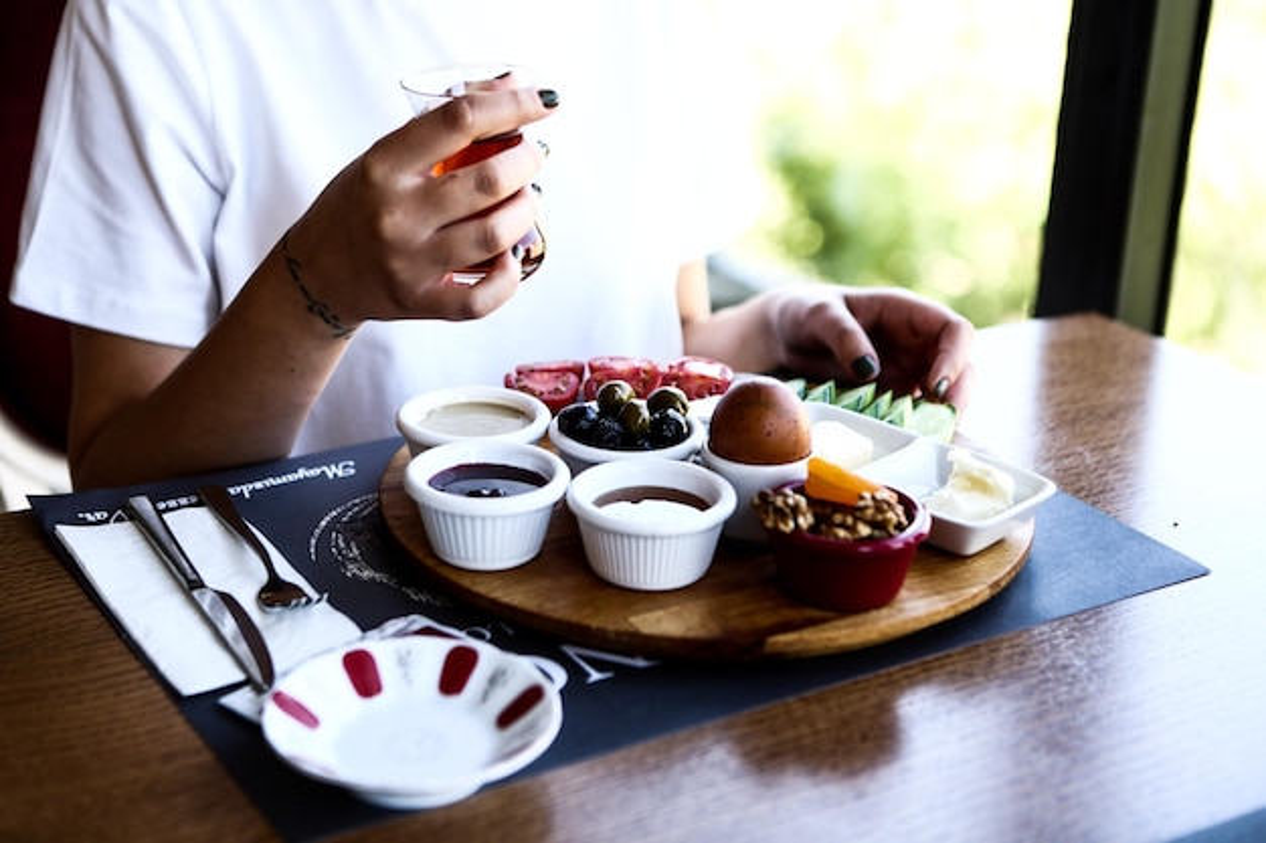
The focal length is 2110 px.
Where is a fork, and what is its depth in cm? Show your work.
Pixel: (276, 583)
Opposite edges: (207, 486), (296, 607)
Size in the image = √((296 − 207)² + (607 − 486)²) = 150 px
Actual size ≈ 6.5 cm
Depth = focal length × actual size ÷ size in the image = 2110 × 6.5 ÷ 150 = 91.4 cm
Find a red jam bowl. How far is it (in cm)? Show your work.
Pixel: (848, 563)
Opposite edges: (777, 575), (927, 536)
Size in the image = √((927 − 777)² + (575 − 536)²) = 155 px
Actual size ≈ 6.5 cm
Depth = focal length × actual size ÷ size in the image = 2110 × 6.5 ÷ 155 = 88.5 cm
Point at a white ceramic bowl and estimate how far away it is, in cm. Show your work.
Pixel: (411, 718)
Opposite edges: (261, 722), (561, 714)
Size in the image = √((561 − 261)² + (722 − 714)²) = 300 px
Actual size ≈ 11.5 cm
Depth = focal length × actual size ÷ size in the image = 2110 × 11.5 ÷ 300 = 80.9 cm
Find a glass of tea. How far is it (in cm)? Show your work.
Pixel: (464, 85)
Opposite edges: (454, 65), (524, 277)
Size in the image = √((524 − 454)² + (277 − 65)²) = 223 px
Actual size ≈ 10.1 cm
Depth = focal length × actual size ÷ size in the image = 2110 × 10.1 ÷ 223 = 95.6 cm
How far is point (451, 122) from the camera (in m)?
0.903
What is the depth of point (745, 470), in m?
0.947
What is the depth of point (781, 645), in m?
0.863
